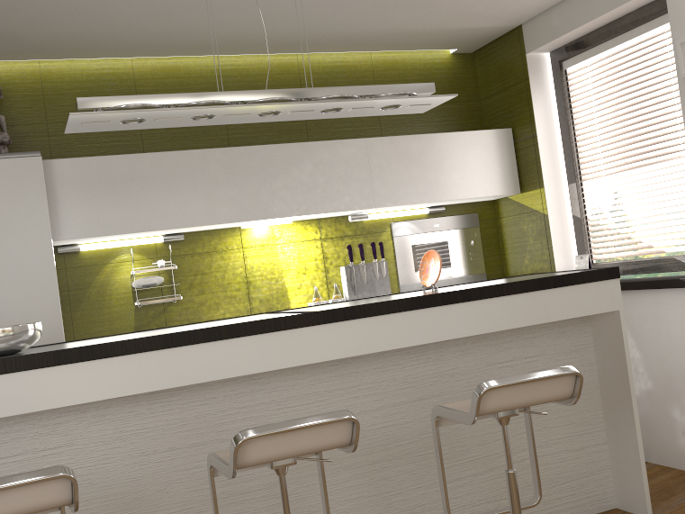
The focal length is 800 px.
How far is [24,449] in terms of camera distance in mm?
2829

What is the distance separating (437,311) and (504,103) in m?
2.50

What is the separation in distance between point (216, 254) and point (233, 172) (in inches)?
21.9

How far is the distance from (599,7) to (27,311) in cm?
344

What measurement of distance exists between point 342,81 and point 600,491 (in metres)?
2.91

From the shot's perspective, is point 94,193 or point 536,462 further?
point 94,193

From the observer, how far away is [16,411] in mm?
2641

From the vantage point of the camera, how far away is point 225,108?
126 inches

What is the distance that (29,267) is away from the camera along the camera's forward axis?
3945 millimetres

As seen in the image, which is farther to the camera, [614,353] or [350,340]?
[614,353]

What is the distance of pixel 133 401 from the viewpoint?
9.81 feet

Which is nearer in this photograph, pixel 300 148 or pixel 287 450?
pixel 287 450

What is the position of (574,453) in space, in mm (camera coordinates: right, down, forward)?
(1075, 909, 3735)

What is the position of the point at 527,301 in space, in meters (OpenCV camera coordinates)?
(0.79, 0.19, 3.45)

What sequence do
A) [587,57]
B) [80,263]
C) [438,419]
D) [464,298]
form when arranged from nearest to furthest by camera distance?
[438,419] < [464,298] < [80,263] < [587,57]

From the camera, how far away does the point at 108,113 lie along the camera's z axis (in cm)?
301

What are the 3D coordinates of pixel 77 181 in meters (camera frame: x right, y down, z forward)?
(-1.40, -0.40, 4.19)

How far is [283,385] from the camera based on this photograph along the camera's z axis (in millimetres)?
3219

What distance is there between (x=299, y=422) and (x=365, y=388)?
3.40 feet

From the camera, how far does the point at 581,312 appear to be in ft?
11.7

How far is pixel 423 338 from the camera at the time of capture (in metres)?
3.25

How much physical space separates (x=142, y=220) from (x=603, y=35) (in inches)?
111

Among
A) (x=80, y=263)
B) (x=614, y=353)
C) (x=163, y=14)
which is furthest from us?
(x=80, y=263)
